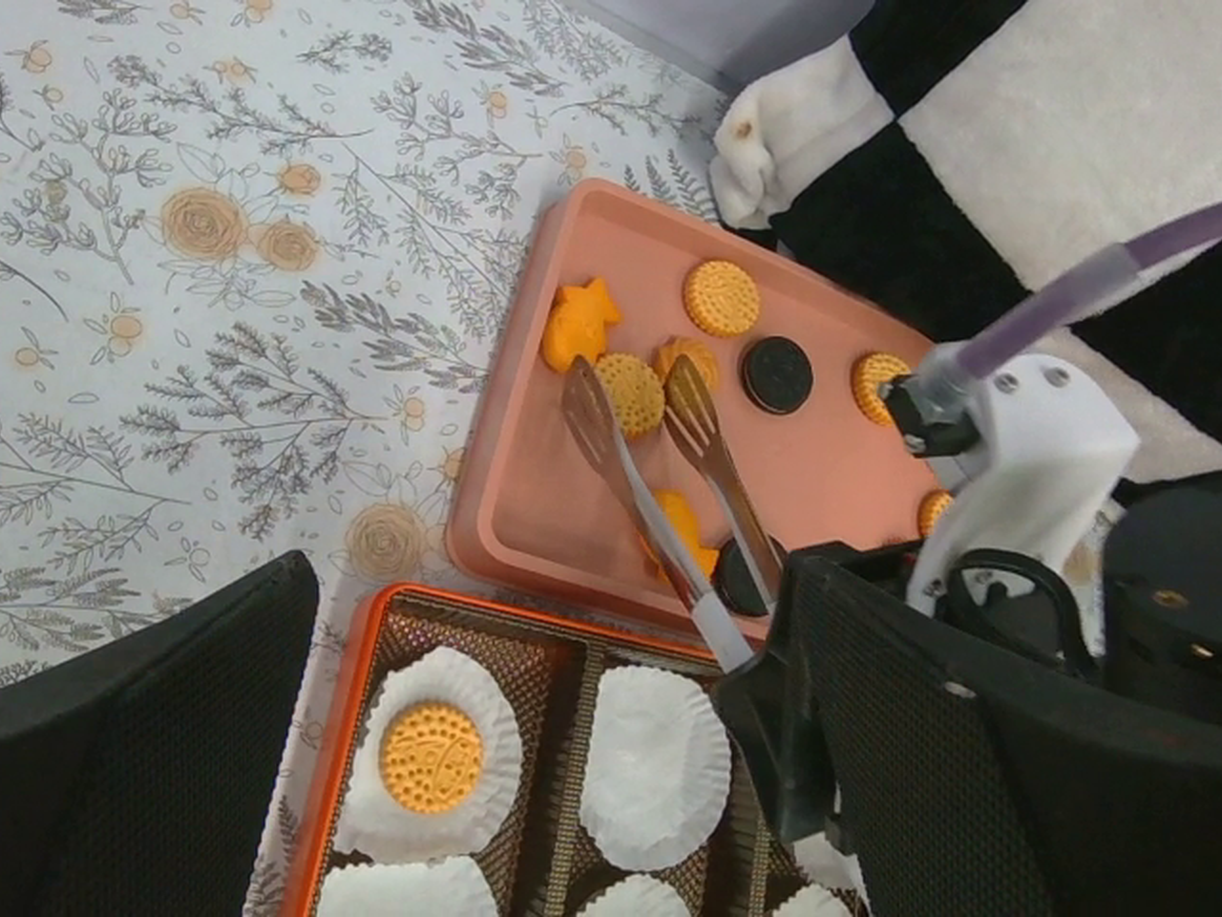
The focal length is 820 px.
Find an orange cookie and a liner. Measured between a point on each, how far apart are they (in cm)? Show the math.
Orange cookie: pixel (631, 381), depth: about 44.6 cm
Liner: pixel (401, 835), depth: about 36.7 cm
Difference in the image plane: about 23.8 cm
Depth difference = 44.6 - 36.7 = 7.9 cm
Total distance = sqrt(difference in the image plane^2 + depth difference^2) = sqrt(23.8^2 + 7.9^2) = 25.1 cm
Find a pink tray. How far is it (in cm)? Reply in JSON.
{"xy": [541, 530], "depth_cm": 42.2}
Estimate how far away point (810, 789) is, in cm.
25.9
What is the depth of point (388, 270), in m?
0.438
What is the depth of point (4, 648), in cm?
33.4
